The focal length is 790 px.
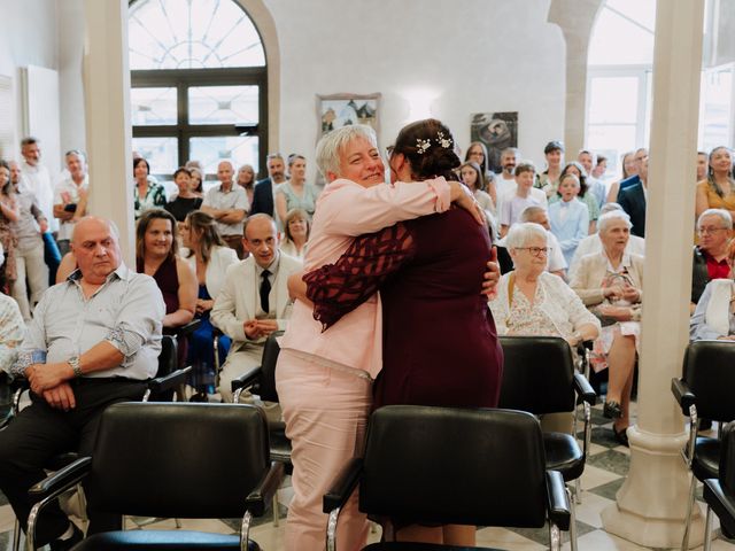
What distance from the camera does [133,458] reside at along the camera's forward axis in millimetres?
2133

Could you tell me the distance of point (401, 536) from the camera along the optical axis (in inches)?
90.1

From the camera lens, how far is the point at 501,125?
9.73m

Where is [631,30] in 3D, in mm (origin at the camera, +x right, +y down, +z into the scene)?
(3459, -3218, 10320)

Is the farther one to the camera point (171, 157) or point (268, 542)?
point (171, 157)

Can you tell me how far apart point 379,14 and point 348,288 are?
8587 mm

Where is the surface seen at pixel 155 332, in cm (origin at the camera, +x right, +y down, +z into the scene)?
(-86, 23, 318)

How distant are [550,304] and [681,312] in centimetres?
78

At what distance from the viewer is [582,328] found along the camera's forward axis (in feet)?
12.4

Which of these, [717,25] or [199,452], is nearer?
[199,452]

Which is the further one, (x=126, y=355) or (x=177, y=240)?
(x=177, y=240)

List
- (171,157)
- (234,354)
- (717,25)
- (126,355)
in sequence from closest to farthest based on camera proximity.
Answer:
(126,355)
(234,354)
(717,25)
(171,157)

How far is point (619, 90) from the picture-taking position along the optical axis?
34.3 ft

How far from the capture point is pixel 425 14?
9805mm

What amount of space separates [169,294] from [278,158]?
4.08 metres

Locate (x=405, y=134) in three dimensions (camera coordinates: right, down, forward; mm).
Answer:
(98, -360, 2012)

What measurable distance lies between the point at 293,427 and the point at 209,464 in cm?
25

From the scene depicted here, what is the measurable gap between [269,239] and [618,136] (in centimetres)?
778

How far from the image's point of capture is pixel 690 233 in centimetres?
306

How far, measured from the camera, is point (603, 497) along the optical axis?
3570 mm

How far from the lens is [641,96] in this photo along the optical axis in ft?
34.3

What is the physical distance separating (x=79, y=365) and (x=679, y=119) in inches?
96.3

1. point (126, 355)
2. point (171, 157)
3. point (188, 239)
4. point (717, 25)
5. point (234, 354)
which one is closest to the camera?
point (126, 355)
